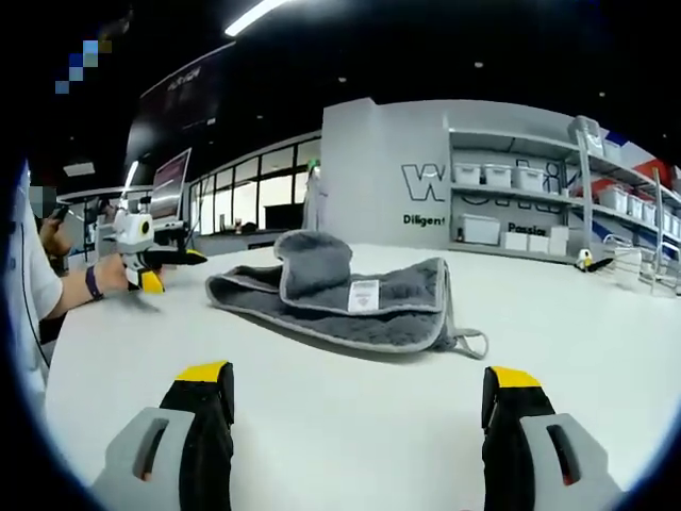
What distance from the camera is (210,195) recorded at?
5115 millimetres

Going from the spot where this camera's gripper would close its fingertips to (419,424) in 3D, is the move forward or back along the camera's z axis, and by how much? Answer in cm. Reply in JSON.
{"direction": "back", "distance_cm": 2.1}

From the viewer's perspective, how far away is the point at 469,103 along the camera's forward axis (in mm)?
2040

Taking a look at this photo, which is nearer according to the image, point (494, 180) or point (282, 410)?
point (282, 410)

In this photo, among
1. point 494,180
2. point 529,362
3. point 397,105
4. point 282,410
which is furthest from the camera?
point 397,105

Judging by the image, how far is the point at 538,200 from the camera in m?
1.867

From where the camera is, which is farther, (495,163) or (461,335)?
(495,163)

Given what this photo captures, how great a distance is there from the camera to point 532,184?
4.982 feet

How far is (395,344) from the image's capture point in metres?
0.179

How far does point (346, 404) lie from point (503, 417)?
0.098m

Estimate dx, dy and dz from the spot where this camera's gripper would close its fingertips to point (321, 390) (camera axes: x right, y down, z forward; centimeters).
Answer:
(-3.3, 3.2, 1.3)

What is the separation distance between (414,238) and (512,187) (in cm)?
134.2

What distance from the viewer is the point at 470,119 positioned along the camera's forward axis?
208.9 centimetres

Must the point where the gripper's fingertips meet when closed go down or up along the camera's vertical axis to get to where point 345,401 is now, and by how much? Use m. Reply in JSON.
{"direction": "down", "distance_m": 0.035}

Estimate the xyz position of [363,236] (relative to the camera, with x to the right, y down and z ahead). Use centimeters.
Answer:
(12.9, -36.1, 281.8)

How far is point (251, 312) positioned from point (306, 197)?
2622mm

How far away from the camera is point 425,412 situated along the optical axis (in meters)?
0.116

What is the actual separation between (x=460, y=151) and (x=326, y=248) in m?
2.624

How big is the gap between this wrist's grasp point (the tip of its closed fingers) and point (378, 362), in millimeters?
56

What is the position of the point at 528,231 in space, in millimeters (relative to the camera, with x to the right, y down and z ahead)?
(2037, -397, 2024)

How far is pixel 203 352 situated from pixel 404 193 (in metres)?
2.736

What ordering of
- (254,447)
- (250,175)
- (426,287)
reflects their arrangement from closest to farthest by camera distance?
(254,447), (426,287), (250,175)

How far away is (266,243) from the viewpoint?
2384 mm

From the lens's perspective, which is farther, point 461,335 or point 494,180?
point 494,180

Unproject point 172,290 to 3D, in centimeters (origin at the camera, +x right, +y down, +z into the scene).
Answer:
(-34.6, 4.7, 32.9)

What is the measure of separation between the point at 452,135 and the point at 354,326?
228.4cm

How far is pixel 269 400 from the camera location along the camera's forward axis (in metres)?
0.124
